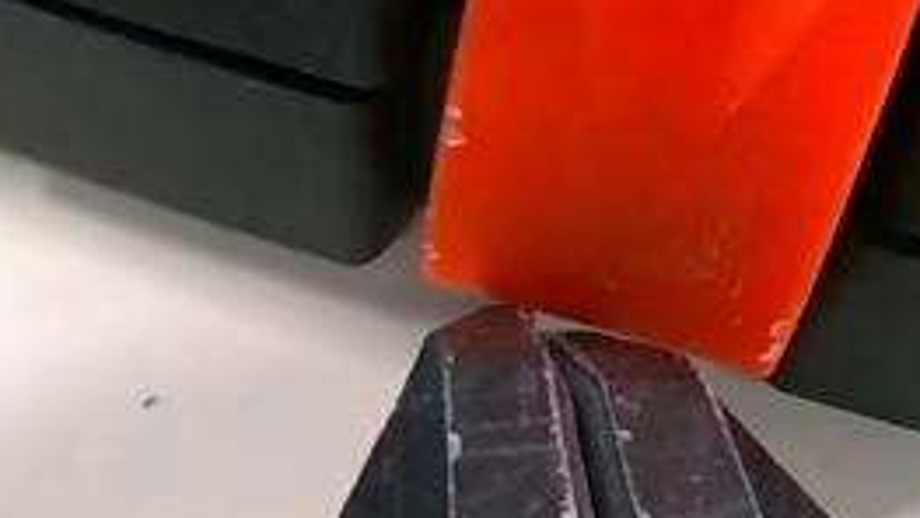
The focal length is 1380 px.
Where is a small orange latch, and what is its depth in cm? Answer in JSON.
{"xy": [676, 113], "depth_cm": 8.9}
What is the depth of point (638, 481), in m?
0.072
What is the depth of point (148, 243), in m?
0.125
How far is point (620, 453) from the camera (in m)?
0.076
